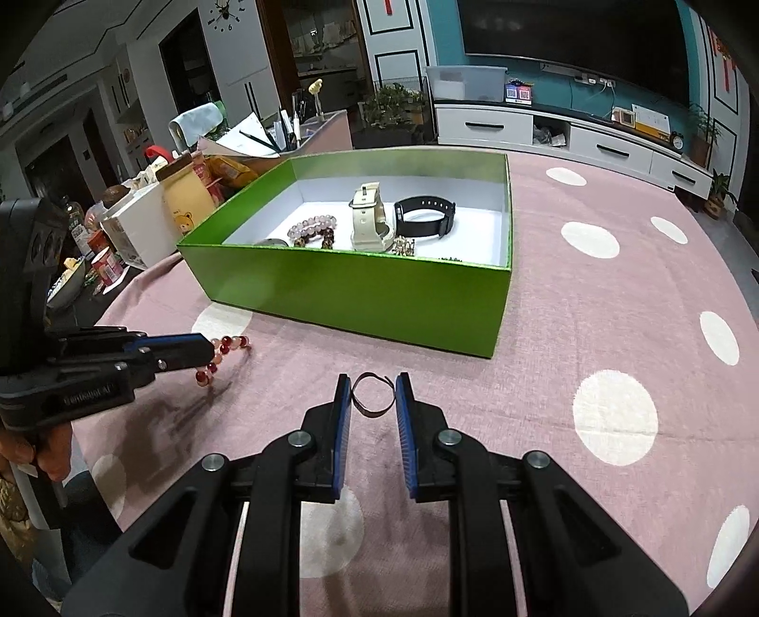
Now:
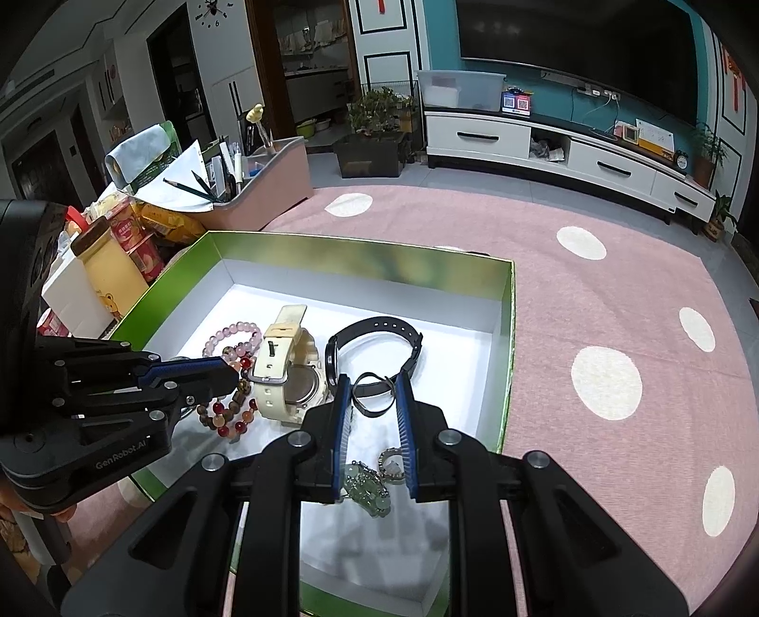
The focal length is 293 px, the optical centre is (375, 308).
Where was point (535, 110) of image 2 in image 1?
[536, 100]
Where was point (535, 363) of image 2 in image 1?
[534, 226]
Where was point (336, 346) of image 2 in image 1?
[399, 207]
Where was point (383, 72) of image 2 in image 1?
[393, 70]
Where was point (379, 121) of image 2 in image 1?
[392, 115]
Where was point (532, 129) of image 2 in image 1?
[534, 117]
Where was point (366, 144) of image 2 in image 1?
[382, 135]
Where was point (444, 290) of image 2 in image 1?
[466, 179]
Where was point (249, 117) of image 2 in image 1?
[309, 90]
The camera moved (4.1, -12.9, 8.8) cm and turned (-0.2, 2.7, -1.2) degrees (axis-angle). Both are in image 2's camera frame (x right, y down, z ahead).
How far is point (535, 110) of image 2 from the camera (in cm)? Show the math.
Match in image 1: (536, 100)
Lens distortion: too large to triangulate
Estimated depth ≈ 132.9 cm
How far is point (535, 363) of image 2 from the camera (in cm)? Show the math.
Match in image 1: (534, 226)
Lens distortion: too large to triangulate
Estimated depth ≈ 19.9 cm
